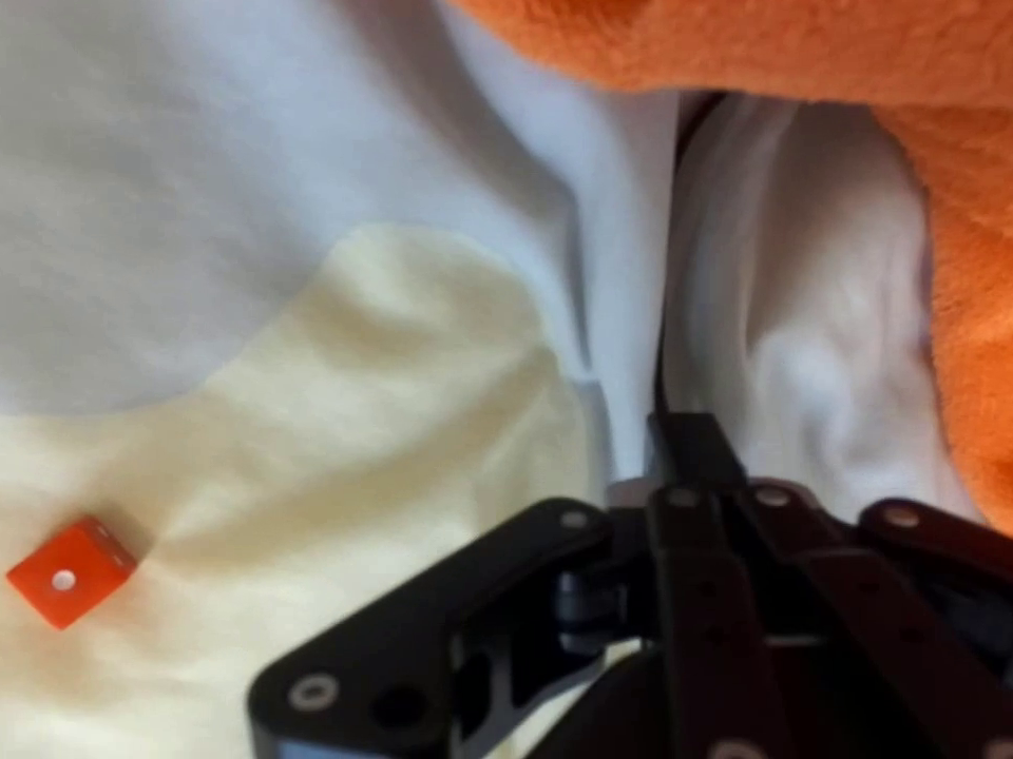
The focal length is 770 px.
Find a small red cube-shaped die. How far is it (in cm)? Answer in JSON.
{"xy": [72, 572], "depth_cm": 15.2}
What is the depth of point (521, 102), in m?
0.172
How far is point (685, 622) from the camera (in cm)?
9.0
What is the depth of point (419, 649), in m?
0.092
